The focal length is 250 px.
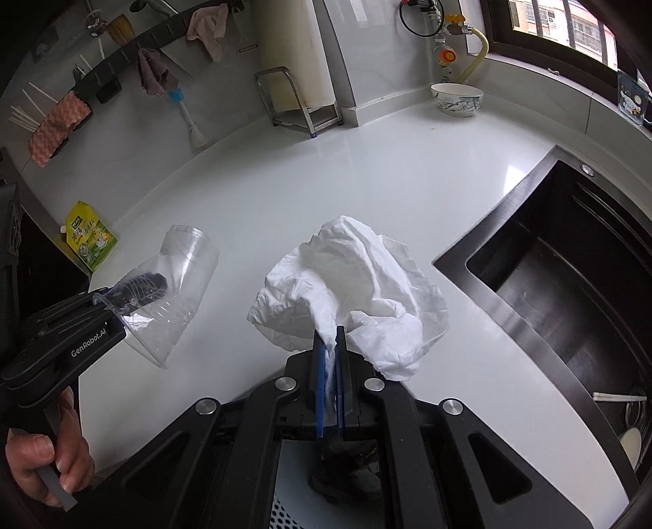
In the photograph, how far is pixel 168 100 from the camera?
396 mm

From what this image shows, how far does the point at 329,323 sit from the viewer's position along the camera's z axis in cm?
11.2

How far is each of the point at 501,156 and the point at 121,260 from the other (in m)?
0.765

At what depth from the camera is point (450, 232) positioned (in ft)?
0.785

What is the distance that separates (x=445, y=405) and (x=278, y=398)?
0.053 m

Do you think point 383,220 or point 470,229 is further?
point 383,220

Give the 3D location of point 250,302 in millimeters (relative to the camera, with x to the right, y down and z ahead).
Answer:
(-81, 27, 254)

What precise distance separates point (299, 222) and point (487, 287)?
0.226 meters

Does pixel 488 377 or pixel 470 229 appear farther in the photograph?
pixel 470 229

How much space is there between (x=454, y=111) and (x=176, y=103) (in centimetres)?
63.1

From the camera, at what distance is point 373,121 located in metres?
0.445

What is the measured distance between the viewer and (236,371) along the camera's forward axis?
0.213m

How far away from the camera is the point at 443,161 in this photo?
12.27 inches

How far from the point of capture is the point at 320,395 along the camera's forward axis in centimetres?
7.6

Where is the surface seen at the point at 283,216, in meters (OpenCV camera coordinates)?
(-0.059, -0.082, 0.324)

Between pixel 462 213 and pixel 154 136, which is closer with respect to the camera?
pixel 462 213

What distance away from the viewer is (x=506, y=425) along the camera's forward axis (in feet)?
0.413
